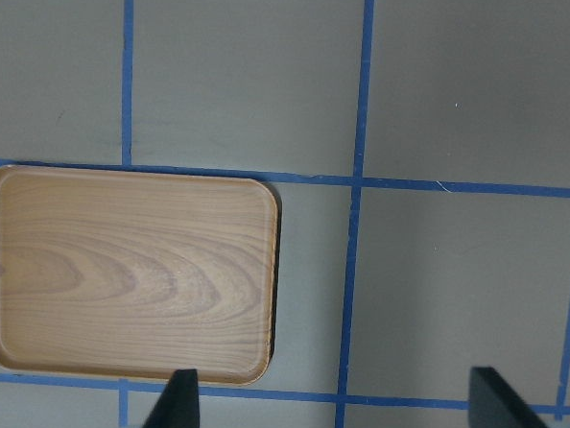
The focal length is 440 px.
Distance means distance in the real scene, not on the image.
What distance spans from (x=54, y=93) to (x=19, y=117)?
0.04m

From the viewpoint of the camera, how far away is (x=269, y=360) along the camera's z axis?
0.48m

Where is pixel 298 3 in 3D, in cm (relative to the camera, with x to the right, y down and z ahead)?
(1.4, -21.4, 45.1)

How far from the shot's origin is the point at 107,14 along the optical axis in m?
0.46

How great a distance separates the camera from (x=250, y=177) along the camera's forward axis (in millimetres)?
471

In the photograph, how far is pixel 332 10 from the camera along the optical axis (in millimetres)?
451

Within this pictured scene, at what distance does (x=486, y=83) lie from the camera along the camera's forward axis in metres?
0.45

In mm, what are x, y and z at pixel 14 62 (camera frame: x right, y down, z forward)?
(-281, -157, 469)

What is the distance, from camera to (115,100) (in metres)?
0.47

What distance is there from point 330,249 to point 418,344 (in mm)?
144

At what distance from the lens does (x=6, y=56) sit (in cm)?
46.9

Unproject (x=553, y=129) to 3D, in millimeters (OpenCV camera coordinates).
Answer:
(278, -88, 453)

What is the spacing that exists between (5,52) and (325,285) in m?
0.41

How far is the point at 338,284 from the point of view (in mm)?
479

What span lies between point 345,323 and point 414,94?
0.25 meters

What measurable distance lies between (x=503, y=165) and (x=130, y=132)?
0.39 metres

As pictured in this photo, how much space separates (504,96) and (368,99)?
0.457ft

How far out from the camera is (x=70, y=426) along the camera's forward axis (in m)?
0.51
